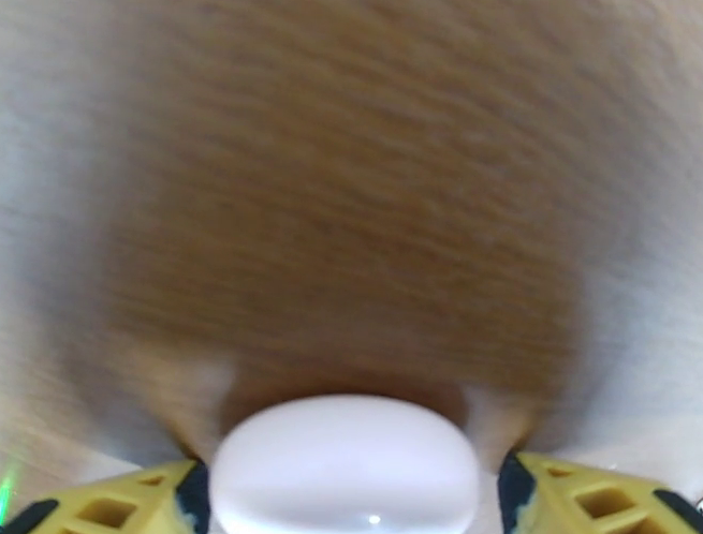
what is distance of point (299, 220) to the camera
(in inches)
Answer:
approximately 2.2 in
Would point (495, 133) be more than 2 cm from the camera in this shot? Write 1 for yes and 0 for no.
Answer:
1
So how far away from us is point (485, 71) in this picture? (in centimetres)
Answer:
approximately 4.5 cm
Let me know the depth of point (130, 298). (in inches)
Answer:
approximately 2.5 in
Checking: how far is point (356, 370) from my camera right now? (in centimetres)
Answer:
approximately 7.2 cm
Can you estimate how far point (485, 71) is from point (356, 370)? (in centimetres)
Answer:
approximately 4.9 cm
